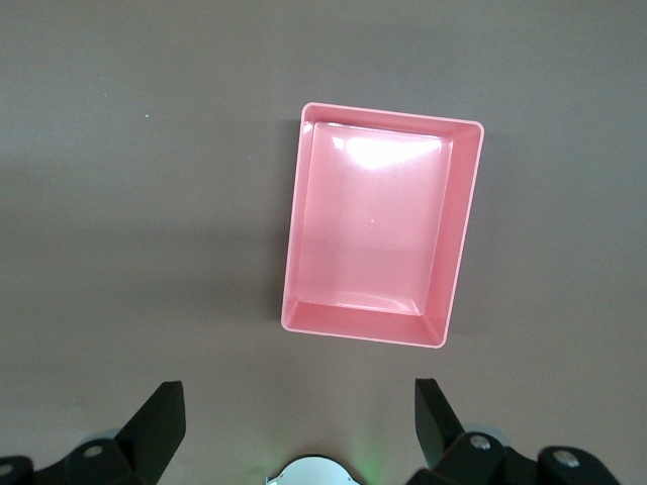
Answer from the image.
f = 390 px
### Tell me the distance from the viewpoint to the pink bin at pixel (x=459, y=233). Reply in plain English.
Judging by eye, the pink bin at pixel (x=459, y=233) is 549 mm from the camera.

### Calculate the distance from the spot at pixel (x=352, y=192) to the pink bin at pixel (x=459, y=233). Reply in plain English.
distance from the spot at pixel (x=352, y=192) to the pink bin at pixel (x=459, y=233) is roughly 180 mm

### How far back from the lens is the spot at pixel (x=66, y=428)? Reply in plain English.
The distance between the lens and the spot at pixel (x=66, y=428) is 725 mm.

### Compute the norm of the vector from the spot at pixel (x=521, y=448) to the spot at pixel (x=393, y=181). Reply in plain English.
The real-world distance between the spot at pixel (x=521, y=448) and the spot at pixel (x=393, y=181) is approximately 539 mm.

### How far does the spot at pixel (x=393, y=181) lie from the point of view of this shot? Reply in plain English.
The camera's distance to the spot at pixel (x=393, y=181) comes out to 624 mm.

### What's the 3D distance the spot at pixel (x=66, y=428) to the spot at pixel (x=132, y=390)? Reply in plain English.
Going straight from the spot at pixel (x=66, y=428) to the spot at pixel (x=132, y=390) covers 158 mm.

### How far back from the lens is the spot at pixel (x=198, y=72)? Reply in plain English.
Judging by eye, the spot at pixel (x=198, y=72) is 602 mm from the camera.

